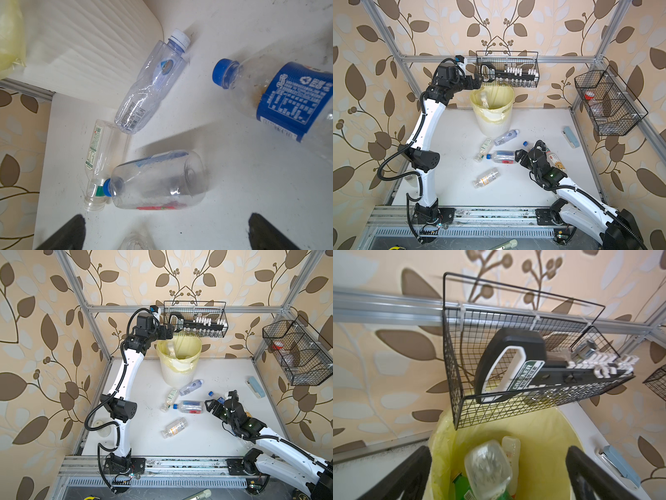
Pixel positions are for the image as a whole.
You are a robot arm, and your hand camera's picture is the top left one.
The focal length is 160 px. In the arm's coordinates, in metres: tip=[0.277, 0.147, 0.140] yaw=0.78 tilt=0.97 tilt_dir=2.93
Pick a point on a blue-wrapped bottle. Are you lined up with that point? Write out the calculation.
Blue-wrapped bottle: pixel (302, 101)
Going straight down, the gripper lands at: (236, 205)
Error right in the image ≈ 0.075 m
Error up in the image ≈ 0.079 m
Image right, in the arm's axes = (cos(yaw), sin(yaw)) = (cos(0.78), sin(0.78)) = (0.711, 0.703)
Image up, in the arm's axes = (-sin(yaw), cos(yaw)) = (-0.703, 0.711)
Move = error right × image right + error up × image up = 0.075 × (0.711, 0.703) + 0.079 × (-0.703, 0.711) = (-0.002, 0.109) m
New position = tip + move = (0.277, 0.147) + (-0.002, 0.109) = (0.275, 0.256) m
Distance to move = √((-0.002)² + 0.109²) = 0.109 m
Lined up (within 0.02 m)? 0.109 ≥ 0.02, so no
